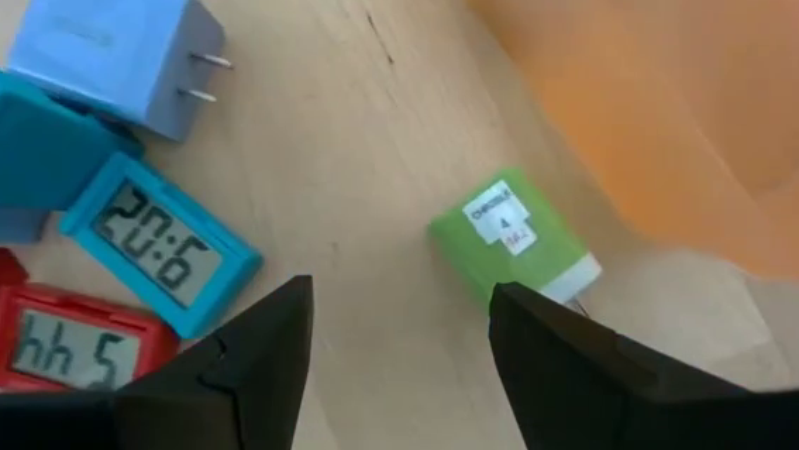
Q: Which edge of the image, left or right, is the blue plug adapter closer to than the gripper is?
A: left
Q: If the blue plug adapter were pushed to the right in the image, would it end up nearer the photo's centre?
A: yes
Q: Suppose the red clock at pixel (75,339) gets nudged to the right in the picture; would it end up more centred?
A: yes
Q: If I crop the image to keep only what lies left of the gripper, will the red clock at pixel (75,339) still be in the crop?
A: yes
